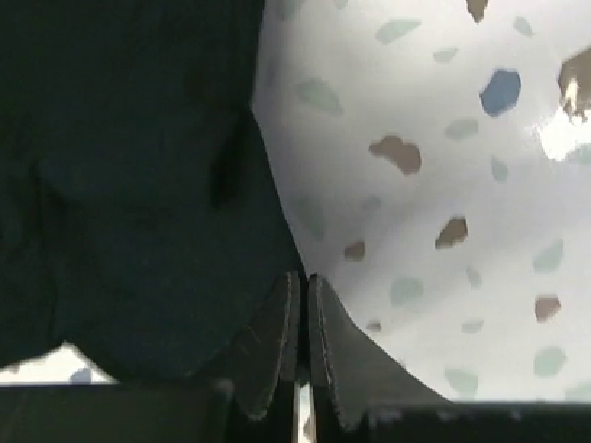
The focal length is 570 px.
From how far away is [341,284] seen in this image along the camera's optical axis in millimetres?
233

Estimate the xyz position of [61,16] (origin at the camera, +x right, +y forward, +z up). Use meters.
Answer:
(-0.092, 0.224, 0.080)

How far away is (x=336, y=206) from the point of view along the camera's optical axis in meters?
0.222

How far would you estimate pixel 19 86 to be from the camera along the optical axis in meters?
0.241

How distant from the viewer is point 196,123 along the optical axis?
0.217 meters

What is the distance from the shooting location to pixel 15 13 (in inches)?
9.06

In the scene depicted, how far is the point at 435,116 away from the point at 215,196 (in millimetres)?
89

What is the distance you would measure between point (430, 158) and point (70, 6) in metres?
0.150

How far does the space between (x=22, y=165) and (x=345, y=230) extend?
145mm

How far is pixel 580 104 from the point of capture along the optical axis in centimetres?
18.1

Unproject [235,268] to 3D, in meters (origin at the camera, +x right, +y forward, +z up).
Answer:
(-0.024, 0.234, -0.019)

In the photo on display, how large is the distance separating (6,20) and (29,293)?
12.4 cm

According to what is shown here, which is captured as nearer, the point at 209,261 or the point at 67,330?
the point at 209,261

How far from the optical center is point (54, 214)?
0.255 metres

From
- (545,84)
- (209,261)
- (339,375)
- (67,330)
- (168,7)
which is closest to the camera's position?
(339,375)

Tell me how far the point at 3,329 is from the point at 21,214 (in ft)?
0.217

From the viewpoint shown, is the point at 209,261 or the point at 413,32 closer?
the point at 413,32

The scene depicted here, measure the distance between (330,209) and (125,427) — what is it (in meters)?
0.192

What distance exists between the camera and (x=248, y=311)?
238mm

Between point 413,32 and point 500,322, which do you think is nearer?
point 413,32

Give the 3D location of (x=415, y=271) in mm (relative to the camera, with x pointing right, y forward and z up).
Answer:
(46, 221, -19)

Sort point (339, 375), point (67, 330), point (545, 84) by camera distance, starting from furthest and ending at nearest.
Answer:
1. point (67, 330)
2. point (545, 84)
3. point (339, 375)

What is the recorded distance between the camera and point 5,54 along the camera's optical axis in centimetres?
23.8
